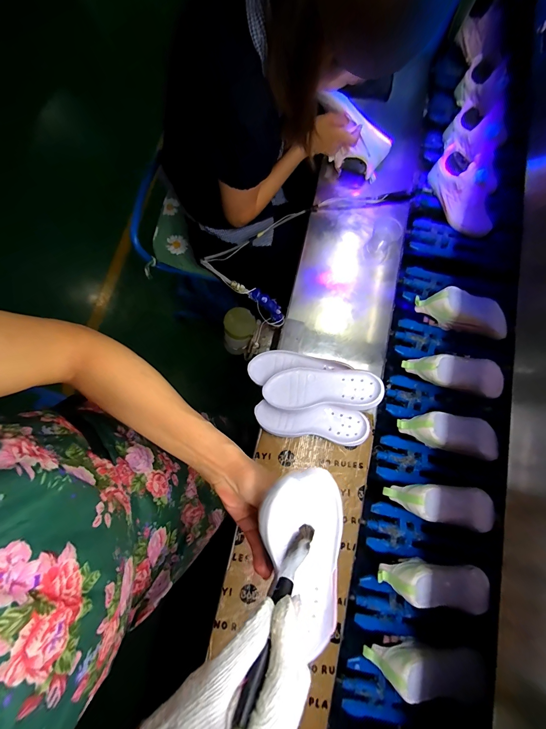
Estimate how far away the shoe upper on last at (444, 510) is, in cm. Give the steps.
Endpoints: (383, 490), (494, 514)
Real size ≈ 22.6 cm
Size in pixels = √((494 - 383)² + (514 - 490)²) = 114 px
Focal length ≈ 310 px
Depth = focal length · real size / size in pixels = 310 · 22.6 / 114 = 61.5 cm
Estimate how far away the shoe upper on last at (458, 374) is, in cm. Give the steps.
Endpoints: (401, 362), (503, 386)
Real size ≈ 22.5 cm
Size in pixels = √((503 - 401)² + (386 - 362)²) = 105 px
Depth = focal length · real size / size in pixels = 310 · 22.5 / 105 = 66.4 cm
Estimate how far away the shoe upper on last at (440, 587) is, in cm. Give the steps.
Endpoints: (377, 578), (489, 591)
Real size ≈ 21.0 cm
Size in pixels = √((489 - 377)² + (591 - 578)²) = 113 px
Depth = focal length · real size / size in pixels = 310 · 21.0 / 113 = 57.6 cm
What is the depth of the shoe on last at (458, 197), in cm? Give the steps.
Endpoints: (454, 146), (455, 230)
Real size ≈ 19.5 cm
Size in pixels = √((455 - 454)² + (230 - 146)²) = 84 px
Depth = focal length · real size / size in pixels = 310 · 19.5 / 84 = 72.0 cm
